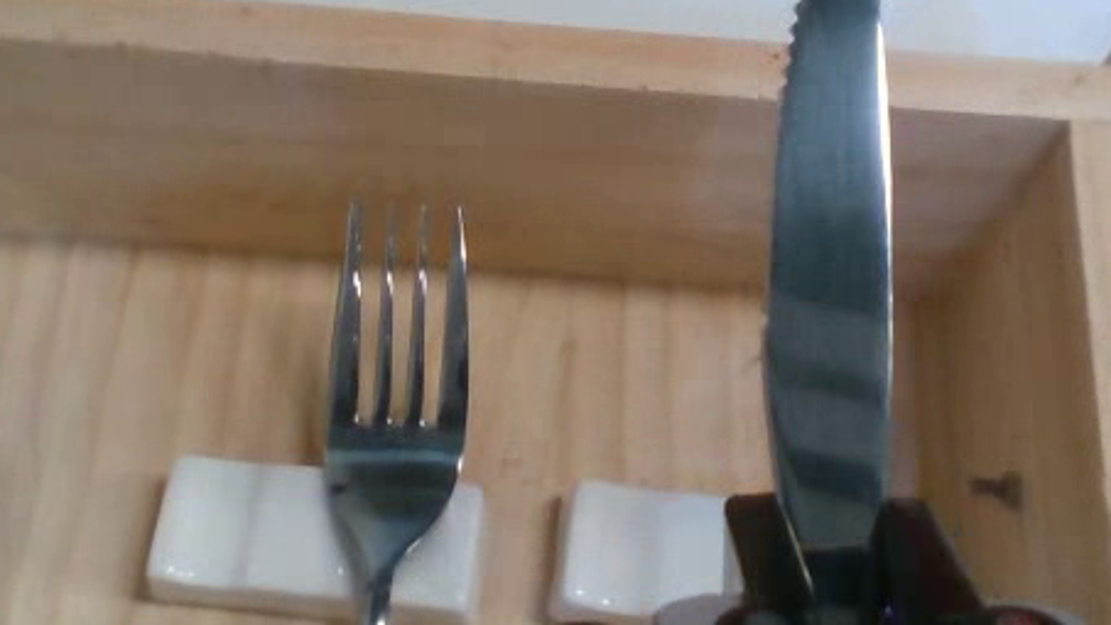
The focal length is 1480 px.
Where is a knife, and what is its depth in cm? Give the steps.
Pixel: (830, 243)
Edges: (768, 278), (891, 278)
Apparent size = 891 - 768 = 123 px
Physical size ~ 1.5 cm
Distance = focal length * physical size / apparent size = 1480 * 1.5 / 123 = 18.0 cm
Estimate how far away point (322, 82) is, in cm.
32.1
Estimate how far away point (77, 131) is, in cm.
34.5
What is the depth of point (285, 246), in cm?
38.9
